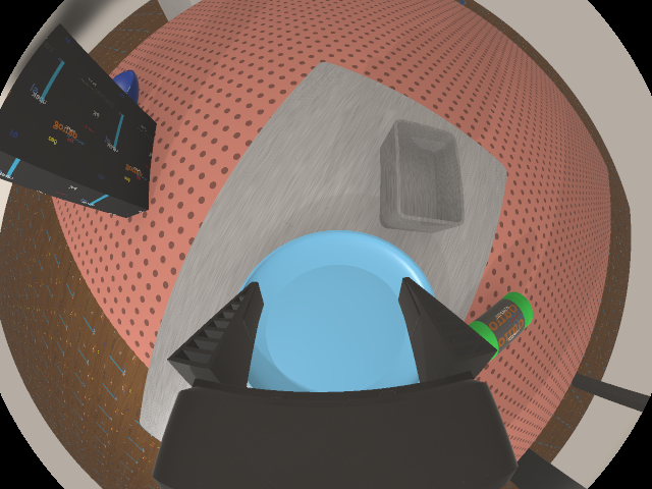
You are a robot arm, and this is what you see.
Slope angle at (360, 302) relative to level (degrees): 0 degrees
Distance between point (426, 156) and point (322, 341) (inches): 7.6 inches
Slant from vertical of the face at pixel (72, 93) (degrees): 0 degrees
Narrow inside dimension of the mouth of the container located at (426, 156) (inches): 2.1 inches
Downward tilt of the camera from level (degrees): 84 degrees
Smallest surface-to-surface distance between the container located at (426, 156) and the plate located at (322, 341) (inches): 0.5 inches
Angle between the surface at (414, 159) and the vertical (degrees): 90 degrees
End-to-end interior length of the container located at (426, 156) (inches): 3.0 inches
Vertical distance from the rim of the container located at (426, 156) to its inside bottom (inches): 1.5 inches
